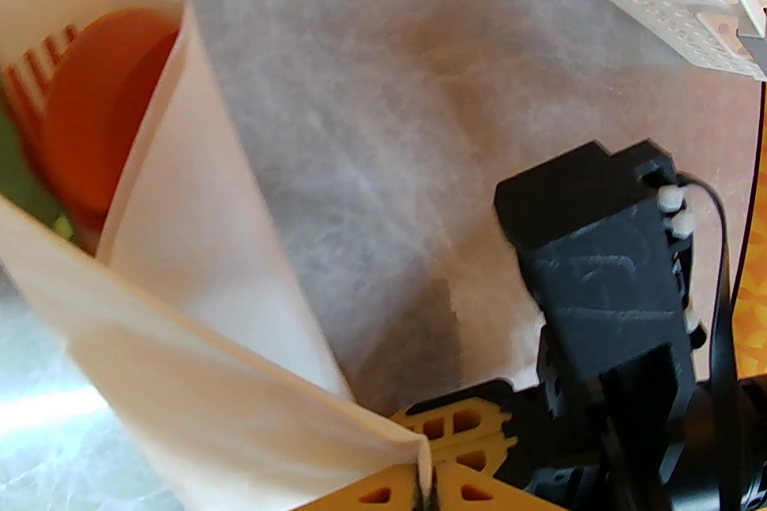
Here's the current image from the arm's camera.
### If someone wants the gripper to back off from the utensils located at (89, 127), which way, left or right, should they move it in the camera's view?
Right

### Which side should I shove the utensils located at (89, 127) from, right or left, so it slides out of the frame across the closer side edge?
Right

